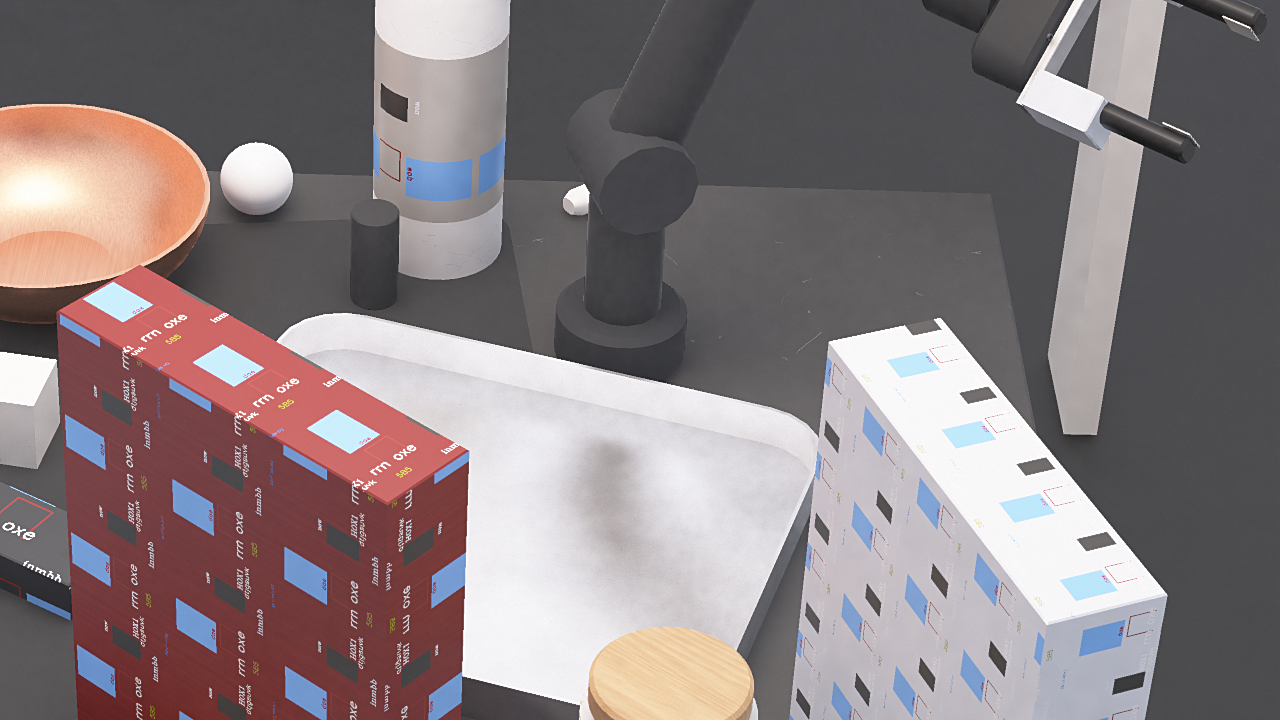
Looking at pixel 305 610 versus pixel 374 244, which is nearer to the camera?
pixel 305 610

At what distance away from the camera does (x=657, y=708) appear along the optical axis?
5.162 ft

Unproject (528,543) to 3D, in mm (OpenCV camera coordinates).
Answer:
(-59, 97, 1892)

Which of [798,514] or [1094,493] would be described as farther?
[1094,493]

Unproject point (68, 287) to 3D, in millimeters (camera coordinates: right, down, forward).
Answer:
(-314, -40, 1967)

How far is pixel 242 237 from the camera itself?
2.111m

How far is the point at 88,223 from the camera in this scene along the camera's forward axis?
2105mm

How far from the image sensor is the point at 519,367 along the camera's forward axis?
1995 millimetres

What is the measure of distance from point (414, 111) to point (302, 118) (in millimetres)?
1923

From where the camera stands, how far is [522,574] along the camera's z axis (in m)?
1.871

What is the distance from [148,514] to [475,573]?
296 millimetres

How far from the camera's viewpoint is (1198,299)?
12.261 ft

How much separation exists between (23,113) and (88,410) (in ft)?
1.789

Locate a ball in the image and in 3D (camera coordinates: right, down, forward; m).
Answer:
[256, 178], at (-0.225, -0.106, 2.102)

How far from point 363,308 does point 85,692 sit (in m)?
0.408

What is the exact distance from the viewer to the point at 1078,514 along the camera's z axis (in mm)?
1466

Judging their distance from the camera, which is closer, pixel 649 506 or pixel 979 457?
pixel 979 457

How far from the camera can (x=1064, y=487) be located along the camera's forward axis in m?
1.480
